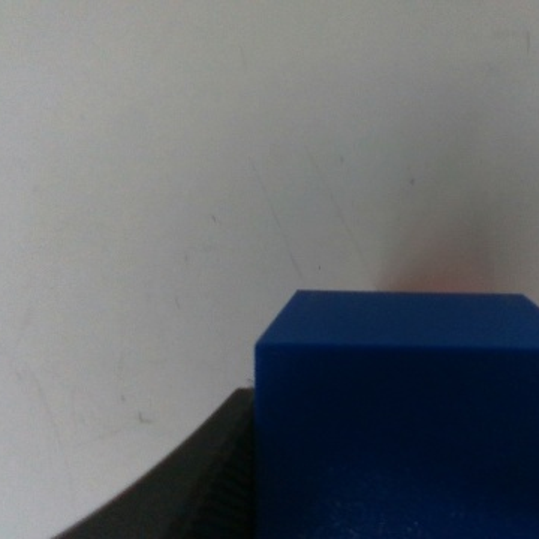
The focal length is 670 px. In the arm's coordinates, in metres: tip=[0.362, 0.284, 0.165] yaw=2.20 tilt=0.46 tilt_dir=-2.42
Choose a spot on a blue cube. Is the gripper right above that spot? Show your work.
Blue cube: at (424, 393)
Where the gripper would land: (407, 455)
Offset right in the image ~ 0.003 m
Offset up in the image ~ 0.011 m
Image right, in the arm's axes = (cos(yaw), sin(yaw)) = (cos(2.20), sin(2.20)) = (-0.589, 0.808)
Image up, in the arm's axes = (-sin(yaw), cos(yaw)) = (-0.808, -0.589)
Move = offset right * image right + offset up * image up = 0.003 * (-0.589, 0.808) + 0.011 * (-0.808, -0.589) = (-0.011, -0.004) m
Target = tip + move = (0.362, 0.284) + (-0.011, -0.004) = (0.351, 0.280) m
Length of the move = sqrt((-0.011)**2 + (-0.004)**2) = 0.012 m
Lined up (within 0.02 m)? 0.012 < 0.02, so yes
